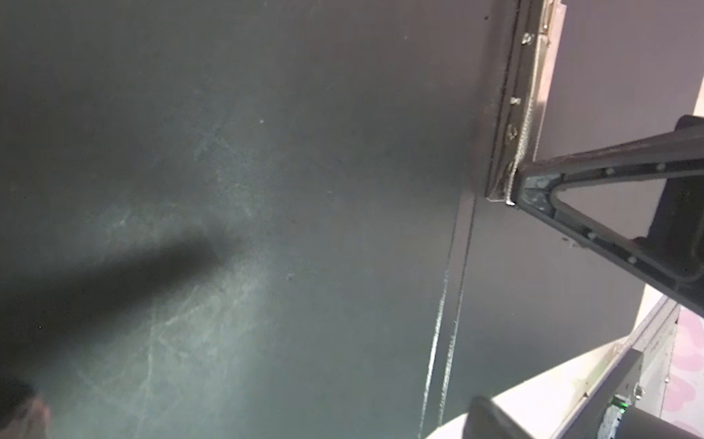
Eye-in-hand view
<question>Which is further off, the spot at (330, 117) or the spot at (542, 63)?</question>
<answer>The spot at (542, 63).</answer>
<question>The spot at (280, 436) from the spot at (330, 117), distance?</question>
<answer>94 mm.</answer>
<question>Camera-to-spot at (50, 323) range?</question>
<answer>84 mm.</answer>
<question>How far is the spot at (308, 238) from where the picture was taken?</question>
<answer>135 mm.</answer>
<question>How far from the camera would you say the spot at (280, 436) is?</question>
<answer>149 mm.</answer>
